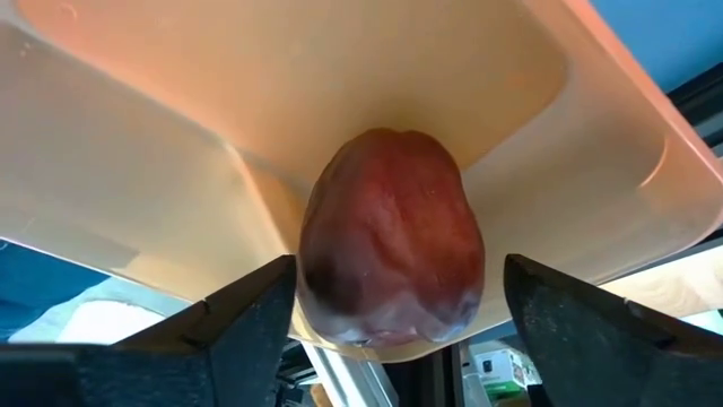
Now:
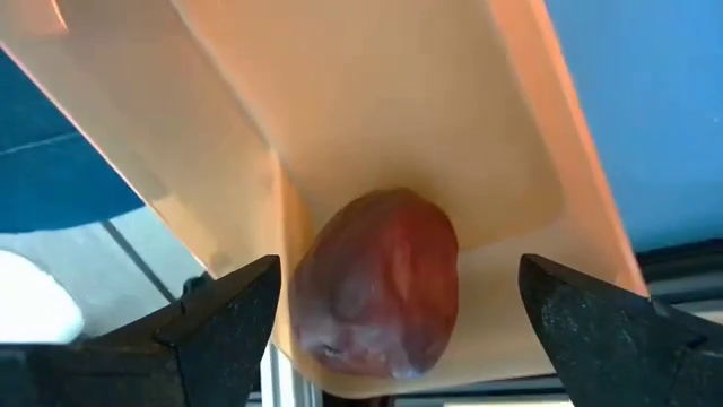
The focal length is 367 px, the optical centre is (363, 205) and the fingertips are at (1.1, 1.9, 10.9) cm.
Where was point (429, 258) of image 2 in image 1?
[422, 200]
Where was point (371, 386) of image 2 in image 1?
[424, 346]
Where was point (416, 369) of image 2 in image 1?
[457, 324]
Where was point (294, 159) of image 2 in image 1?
[253, 144]
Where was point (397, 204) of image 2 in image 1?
[366, 153]
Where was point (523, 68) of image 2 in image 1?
out of view
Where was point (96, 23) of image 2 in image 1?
out of view
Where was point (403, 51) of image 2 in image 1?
out of view
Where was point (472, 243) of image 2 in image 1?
[475, 155]
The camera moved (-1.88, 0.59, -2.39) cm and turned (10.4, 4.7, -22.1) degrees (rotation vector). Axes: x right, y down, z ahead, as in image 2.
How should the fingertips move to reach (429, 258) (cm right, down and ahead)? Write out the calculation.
In image 1: (422, 200)
Lens distortion: small
Without the rotation = (422, 200) rotated by (-10.4, -4.7, 22.1) degrees = (378, 283)
Shift in x = 378 − 429 = -51 px
Pixels from centre = 378 − 363 = 15 px
Depth = (focal length × move right − pixels from centre × move ahead) / shift = (367 × (-1.88) − 15 × (-2.39)) / (-51) = (-689.96 − (-35.85)) / (-51) = -654.11 / (-51) = 12.8 cm
Right of the camera = (x − centre x) × depth / focal length = (429 − 363) × 12.8 / 367 = 2.3 cm
Down from the camera = (y − centre y) × depth / focal length = (258 − 205) × 12.8 / 367 = 1.8 cm
Offset = (right, down, depth) − fingertips = (2.3, 1.8, 12.8) − (1.1, 1.9, 10.9) = (1.2, -0.1, 1.9) cm
Is that point where the fingertips would close? no
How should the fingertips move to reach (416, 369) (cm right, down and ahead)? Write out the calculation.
In image 1: (457, 324)
Lens distortion: small
Without the rotation = (457, 324) rotated by (-10.4, -4.7, 22.1) degrees = (364, 423)
Shift in y = 423 − 369 = 54 px
Pixels from centre = 423 − 205 = 218 px
Depth = (focal length × move down − pixels from centre × move ahead) / shift = (367 × 0.59 − 218 × (-2.39)) / 54 = (216.53 − (-521.02)) / 54 = 737.55 / 54 = 13.7 cm
Right of the camera = (x − centre x) × depth / focal length = (416 − 363) × 13.7 / 367 = 2.0 cm
Down from the camera = (y − centre y) × depth / focal length = (369 − 205) × 13.7 / 367 = 6.1 cm
Offset = (right, down, depth) − fingertips = (2.0, 6.1, 13.7) − (1.1, 1.9, 10.9) = (0.9, 4.2, 2.8) cm
Is that point where the fingertips would close? no
